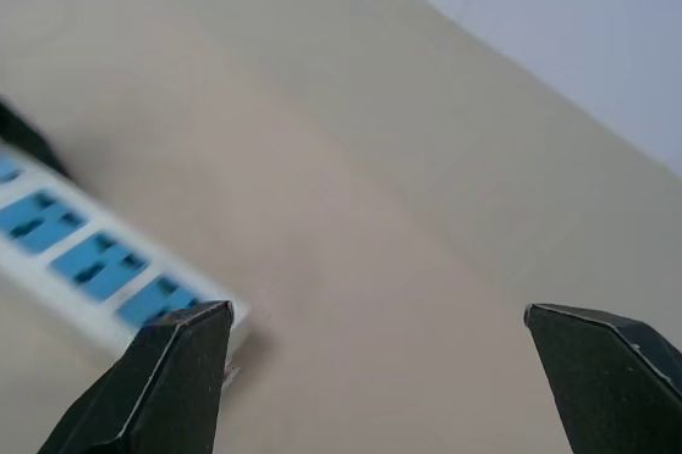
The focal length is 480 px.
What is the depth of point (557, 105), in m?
0.53
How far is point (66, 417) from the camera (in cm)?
6.2
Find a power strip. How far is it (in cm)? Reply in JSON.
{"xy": [36, 236], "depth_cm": 23.0}
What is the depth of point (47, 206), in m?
0.25
